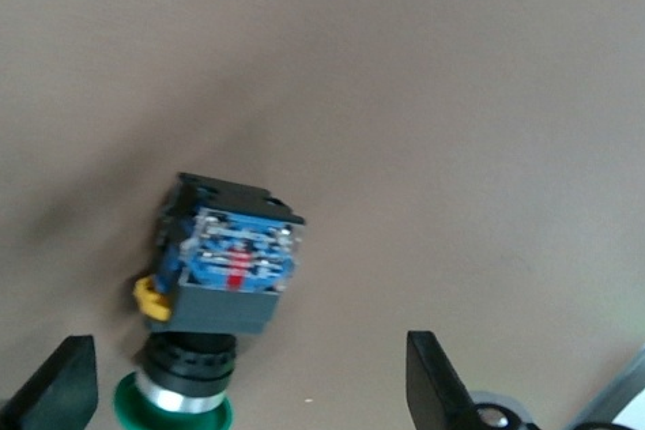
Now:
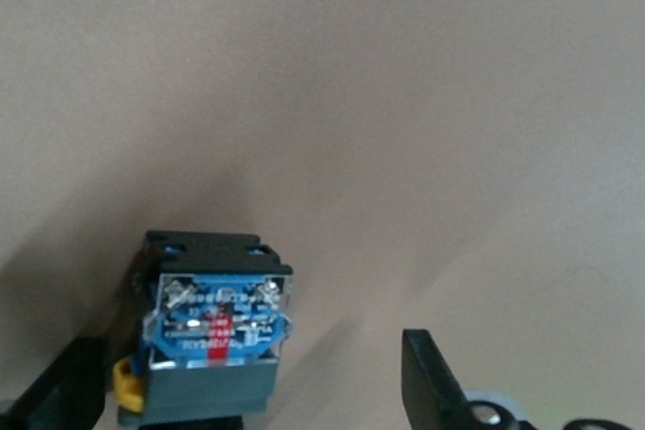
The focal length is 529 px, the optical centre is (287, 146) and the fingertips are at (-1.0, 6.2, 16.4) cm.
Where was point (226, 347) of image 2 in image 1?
[242, 276]
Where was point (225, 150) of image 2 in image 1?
[255, 113]
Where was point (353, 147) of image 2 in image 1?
[357, 127]
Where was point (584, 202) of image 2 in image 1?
[526, 203]
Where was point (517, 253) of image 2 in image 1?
[466, 237]
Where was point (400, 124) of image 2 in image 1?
[397, 114]
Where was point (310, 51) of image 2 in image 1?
[340, 40]
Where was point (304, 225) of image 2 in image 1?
[306, 187]
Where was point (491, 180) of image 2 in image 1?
[458, 172]
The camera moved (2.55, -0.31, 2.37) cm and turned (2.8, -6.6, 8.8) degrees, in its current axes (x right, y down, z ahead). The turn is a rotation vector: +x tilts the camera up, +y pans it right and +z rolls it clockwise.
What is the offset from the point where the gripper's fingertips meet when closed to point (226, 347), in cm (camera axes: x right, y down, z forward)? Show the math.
Same point in image 1: (242, 276)
Lens distortion: small
Without the rotation = (242, 276) rotated by (-2.8, 6.6, -8.8) degrees = (325, 304)
Shift in x = 325 - 226 = 99 px
Pixels from centre = 325 - 287 = 38 px
Depth = (focal length * move right - pixels from centre * move ahead) / shift = (529 * 2.55 - 38 * 2.37) / 99 = (1348.95 - 90.06) / 99 = 1258.89 / 99 = 12.7 cm
Right of the camera = (x - centre x) * depth / focal length = (226 - 287) * 12.7 / 529 = -1.5 cm
Down from the camera = (y - centre y) * depth / focal length = (347 - 146) * 12.7 / 529 = 4.8 cm
From the fingertips = (right, down, depth) - fingertips = (-1.5, 4.8, 12.7) - (-1.0, 6.2, 16.4) = (-0.5, -1.4, -3.7) cm
If I closed now, would that point be between the fingertips? maybe
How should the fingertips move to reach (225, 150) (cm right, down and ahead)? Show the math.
Same point in image 1: (255, 113)
Lens distortion: small
Without the rotation = (255, 113) rotated by (-2.8, 6.6, -8.8) degrees = (313, 139)
Shift in x = 313 - 225 = 88 px
Pixels from centre = 313 - 287 = 26 px
Depth = (focal length * move right - pixels from centre * move ahead) / shift = (529 * 2.55 - 26 * 2.37) / 88 = (1348.95 - 61.62) / 88 = 1287.33 / 88 = 14.6 cm
Right of the camera = (x - centre x) * depth / focal length = (225 - 287) * 14.6 / 529 = -1.7 cm
Down from the camera = (y - centre y) * depth / focal length = (150 - 146) * 14.6 / 529 = 0.1 cm
From the fingertips = (right, down, depth) - fingertips = (-1.7, 0.1, 14.6) - (-1.0, 6.2, 16.4) = (-0.7, -6.1, -1.8) cm
If I closed now, would that point be between the fingertips? no
